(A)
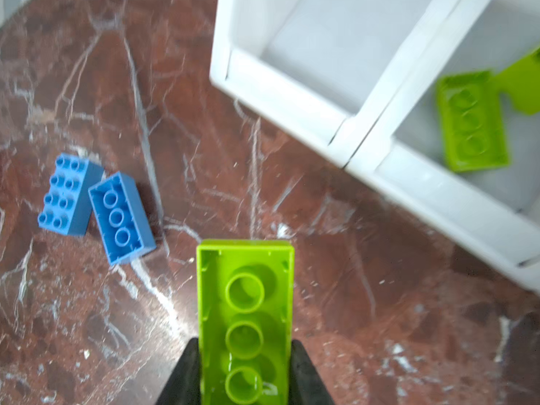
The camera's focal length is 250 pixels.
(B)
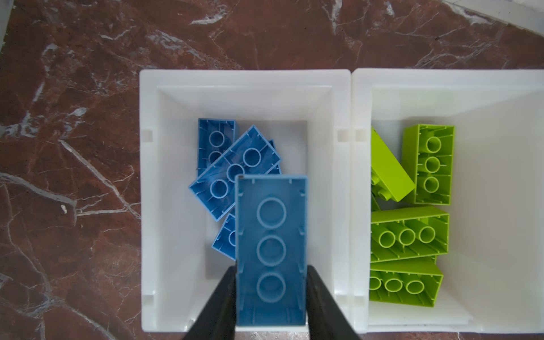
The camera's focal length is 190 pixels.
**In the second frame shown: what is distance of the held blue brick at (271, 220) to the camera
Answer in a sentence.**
Looking through the camera, the held blue brick at (271, 220) is about 0.084 m away.

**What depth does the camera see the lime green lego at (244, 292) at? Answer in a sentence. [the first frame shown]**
Measured from the camera, the lime green lego at (244, 292) is 0.083 m away.

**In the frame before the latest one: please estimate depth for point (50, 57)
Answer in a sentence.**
Point (50, 57) lies at roughly 0.243 m from the camera.

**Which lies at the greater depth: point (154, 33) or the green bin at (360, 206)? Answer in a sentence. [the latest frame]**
Seen from the camera, of point (154, 33) and the green bin at (360, 206) the further one is point (154, 33).

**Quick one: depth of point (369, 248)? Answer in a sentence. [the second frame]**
The distance from the camera to point (369, 248) is 0.109 m.

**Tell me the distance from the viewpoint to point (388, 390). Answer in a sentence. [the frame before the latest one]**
Seen from the camera, point (388, 390) lies at a depth of 0.176 m.

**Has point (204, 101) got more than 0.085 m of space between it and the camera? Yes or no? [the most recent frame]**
Yes

